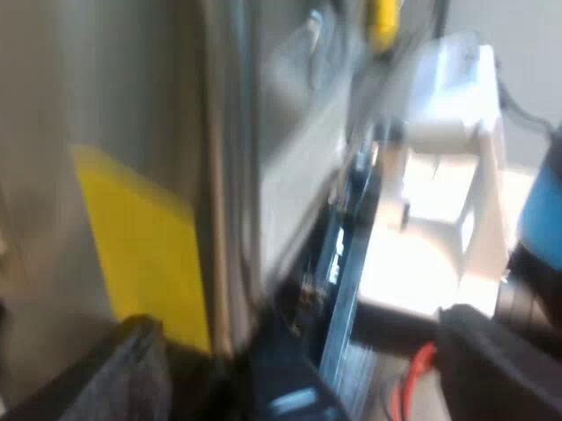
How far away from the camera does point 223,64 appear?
0.090m

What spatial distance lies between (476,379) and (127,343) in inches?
2.56

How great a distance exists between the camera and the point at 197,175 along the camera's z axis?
0.099 m

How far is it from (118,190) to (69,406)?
0.142 feet

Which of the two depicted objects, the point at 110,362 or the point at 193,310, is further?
the point at 193,310

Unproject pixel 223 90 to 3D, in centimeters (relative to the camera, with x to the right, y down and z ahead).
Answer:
(-1.0, -2.0, 9.2)

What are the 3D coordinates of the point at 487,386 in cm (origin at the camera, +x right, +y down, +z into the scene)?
(3.7, 3.1, 9.6)

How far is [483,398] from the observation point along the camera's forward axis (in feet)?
0.322

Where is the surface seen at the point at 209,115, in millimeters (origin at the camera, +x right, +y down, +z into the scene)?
(-12, -16, 94)

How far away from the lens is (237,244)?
0.108 meters

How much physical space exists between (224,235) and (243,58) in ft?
0.110

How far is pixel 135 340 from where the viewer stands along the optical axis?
0.101 m

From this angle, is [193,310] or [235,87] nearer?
[235,87]

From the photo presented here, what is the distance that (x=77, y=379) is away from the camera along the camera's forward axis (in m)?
0.088

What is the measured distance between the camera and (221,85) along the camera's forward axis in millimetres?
91

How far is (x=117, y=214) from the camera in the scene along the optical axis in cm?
11.2

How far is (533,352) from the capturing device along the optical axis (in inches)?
3.60

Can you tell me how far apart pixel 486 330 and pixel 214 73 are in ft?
0.220
